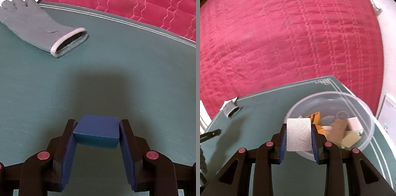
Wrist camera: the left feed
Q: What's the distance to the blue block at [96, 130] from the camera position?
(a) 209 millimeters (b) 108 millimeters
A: (b) 108 millimeters
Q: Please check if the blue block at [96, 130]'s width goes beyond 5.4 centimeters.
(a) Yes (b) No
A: (b) No
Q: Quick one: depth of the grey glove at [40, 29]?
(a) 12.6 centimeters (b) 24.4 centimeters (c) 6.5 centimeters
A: (b) 24.4 centimeters
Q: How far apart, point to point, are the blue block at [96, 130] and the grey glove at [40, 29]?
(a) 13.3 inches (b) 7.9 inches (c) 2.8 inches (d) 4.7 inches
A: (b) 7.9 inches
